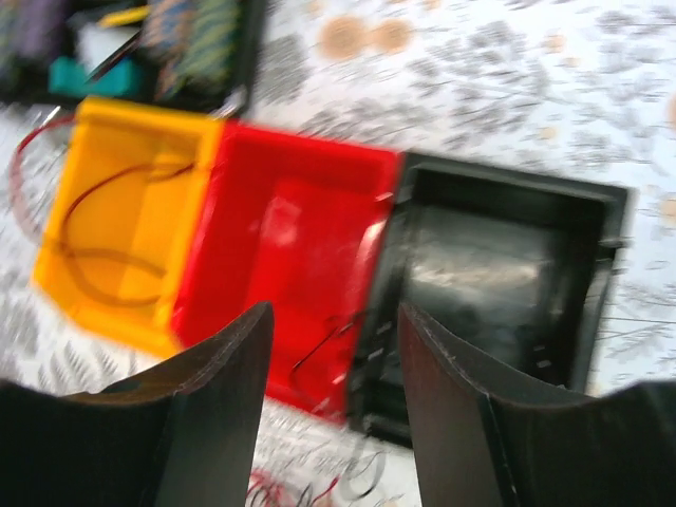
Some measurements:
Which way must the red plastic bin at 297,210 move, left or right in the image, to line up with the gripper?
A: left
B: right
B
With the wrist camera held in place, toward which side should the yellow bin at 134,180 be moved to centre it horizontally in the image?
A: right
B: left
A
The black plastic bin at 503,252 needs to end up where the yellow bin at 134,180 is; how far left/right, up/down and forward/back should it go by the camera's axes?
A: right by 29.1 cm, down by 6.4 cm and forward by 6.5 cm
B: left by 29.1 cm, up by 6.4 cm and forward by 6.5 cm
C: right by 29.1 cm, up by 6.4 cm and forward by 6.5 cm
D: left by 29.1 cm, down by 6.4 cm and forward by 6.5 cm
B
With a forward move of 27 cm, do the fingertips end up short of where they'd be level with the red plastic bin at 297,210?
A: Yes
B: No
B
